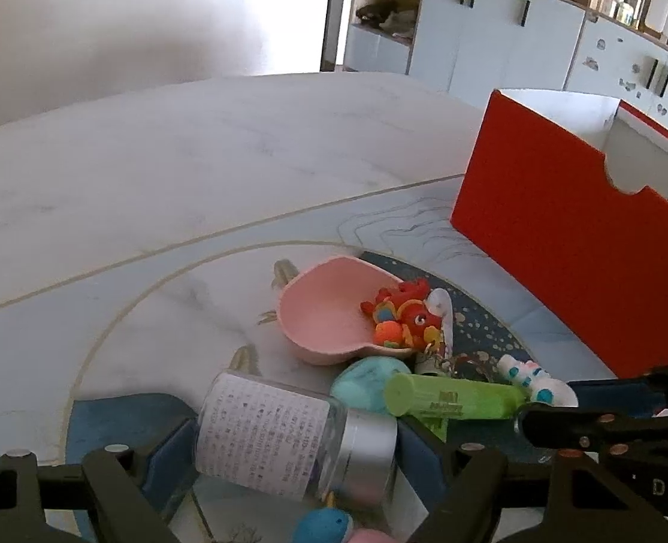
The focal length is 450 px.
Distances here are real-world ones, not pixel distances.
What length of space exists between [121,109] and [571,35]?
6.564ft

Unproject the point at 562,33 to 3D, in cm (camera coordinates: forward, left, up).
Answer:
(165.9, -105.8, 110.7)

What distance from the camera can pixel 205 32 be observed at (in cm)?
103.7

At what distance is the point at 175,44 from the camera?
3.320 ft

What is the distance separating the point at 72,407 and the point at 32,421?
0.070 feet

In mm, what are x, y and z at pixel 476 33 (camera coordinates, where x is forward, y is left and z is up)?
(2046, -761, 1255)

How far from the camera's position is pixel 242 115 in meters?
0.43

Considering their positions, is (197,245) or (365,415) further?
(197,245)

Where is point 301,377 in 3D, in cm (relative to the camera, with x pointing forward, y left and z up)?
(20.7, 1.5, -4.9)

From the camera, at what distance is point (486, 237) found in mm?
305

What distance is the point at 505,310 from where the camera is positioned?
0.27 meters

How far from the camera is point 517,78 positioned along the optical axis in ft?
6.42

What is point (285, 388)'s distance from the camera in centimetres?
14.8

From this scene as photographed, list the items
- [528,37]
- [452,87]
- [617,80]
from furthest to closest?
[452,87] → [528,37] → [617,80]

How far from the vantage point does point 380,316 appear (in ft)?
0.71

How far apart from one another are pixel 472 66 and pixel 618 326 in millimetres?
2303

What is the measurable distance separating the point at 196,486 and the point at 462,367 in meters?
0.14

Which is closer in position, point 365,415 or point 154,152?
point 365,415

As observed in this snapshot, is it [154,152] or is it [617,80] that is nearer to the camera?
[154,152]

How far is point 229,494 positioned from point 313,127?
35.2cm

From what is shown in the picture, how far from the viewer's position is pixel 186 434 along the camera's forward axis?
0.12 m

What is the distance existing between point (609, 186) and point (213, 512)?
0.26 meters

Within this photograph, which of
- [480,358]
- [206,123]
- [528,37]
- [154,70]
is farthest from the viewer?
[528,37]
